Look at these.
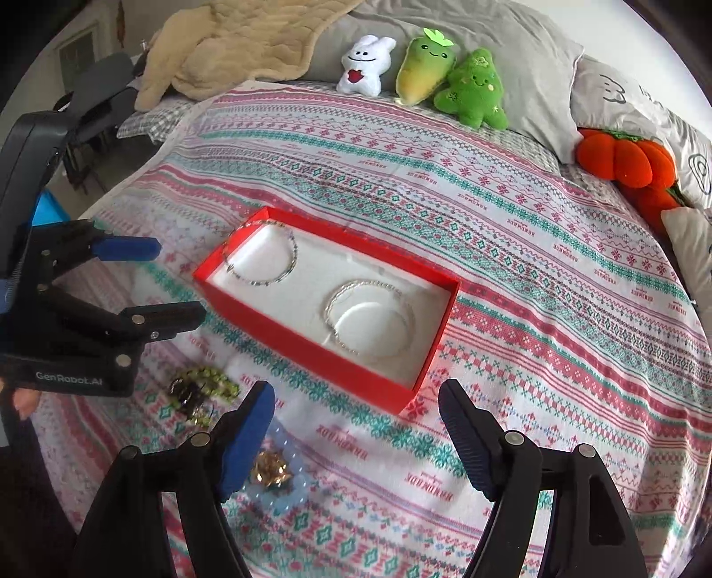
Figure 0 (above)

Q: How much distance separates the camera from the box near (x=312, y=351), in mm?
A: 167 millimeters
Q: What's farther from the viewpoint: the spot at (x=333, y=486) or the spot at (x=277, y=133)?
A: The spot at (x=277, y=133)
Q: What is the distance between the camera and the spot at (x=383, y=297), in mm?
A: 201 millimeters
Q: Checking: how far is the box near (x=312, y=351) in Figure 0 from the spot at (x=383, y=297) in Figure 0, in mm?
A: 68 millimeters
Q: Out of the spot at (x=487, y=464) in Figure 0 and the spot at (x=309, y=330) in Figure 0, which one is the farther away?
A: The spot at (x=309, y=330) in Figure 0
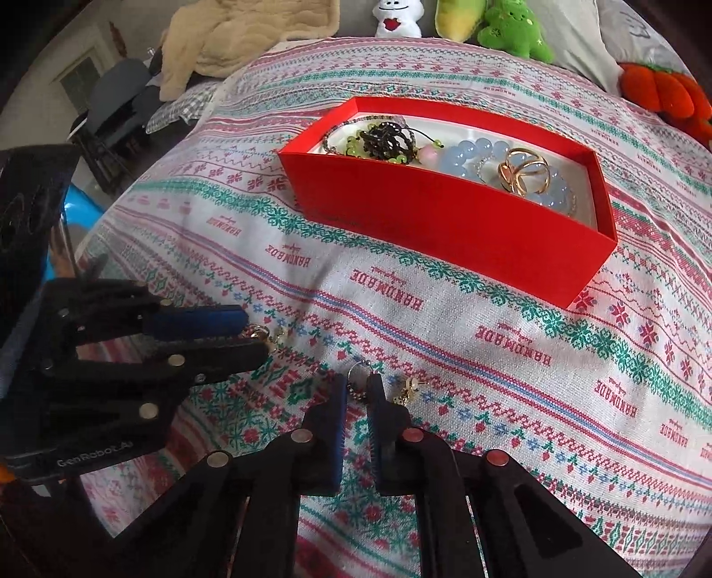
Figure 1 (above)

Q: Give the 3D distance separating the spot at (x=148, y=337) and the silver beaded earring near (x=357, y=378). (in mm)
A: 144 millimeters
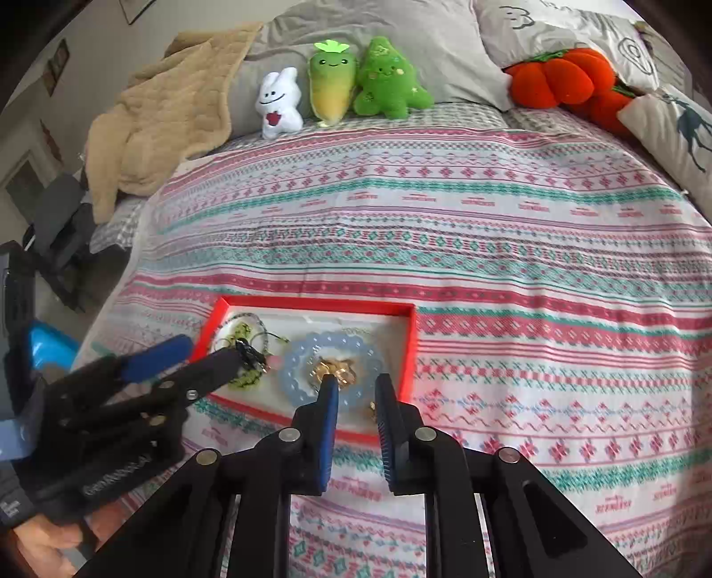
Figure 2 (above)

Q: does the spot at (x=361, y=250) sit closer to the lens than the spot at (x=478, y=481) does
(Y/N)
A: N
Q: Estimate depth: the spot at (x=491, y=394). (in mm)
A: 182 millimeters
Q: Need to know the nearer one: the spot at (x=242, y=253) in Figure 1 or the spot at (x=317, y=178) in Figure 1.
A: The spot at (x=317, y=178) in Figure 1
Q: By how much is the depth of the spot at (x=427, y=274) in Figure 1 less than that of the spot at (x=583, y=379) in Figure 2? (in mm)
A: 23 millimeters
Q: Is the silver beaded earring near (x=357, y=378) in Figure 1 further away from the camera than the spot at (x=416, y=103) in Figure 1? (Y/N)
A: N
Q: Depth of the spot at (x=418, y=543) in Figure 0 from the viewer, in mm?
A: 139 millimeters
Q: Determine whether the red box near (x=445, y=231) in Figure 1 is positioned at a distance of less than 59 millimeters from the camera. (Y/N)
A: N
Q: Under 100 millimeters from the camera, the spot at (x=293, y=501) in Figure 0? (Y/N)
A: N
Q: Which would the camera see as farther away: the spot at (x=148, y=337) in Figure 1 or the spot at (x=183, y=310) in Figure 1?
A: The spot at (x=148, y=337) in Figure 1
